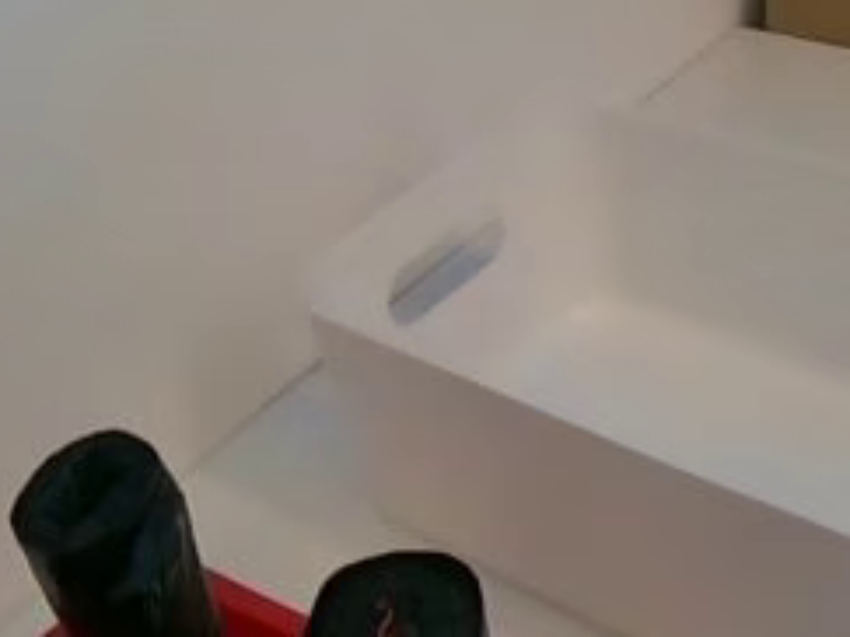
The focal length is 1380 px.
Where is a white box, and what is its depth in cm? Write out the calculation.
Location: (757, 404)
Endpoints: (611, 629), (782, 151)
Size in the image = sqrt((782 - 611)**2 + (629 - 151)**2) = 508 px
Actual size ~ 21.8 cm
Distance from the camera = focal length * actual size / size in the image = 1380 * 21.8 / 508 = 59.2 cm
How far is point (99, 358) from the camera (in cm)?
57.5
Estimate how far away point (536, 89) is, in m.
0.802
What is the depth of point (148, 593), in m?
0.382
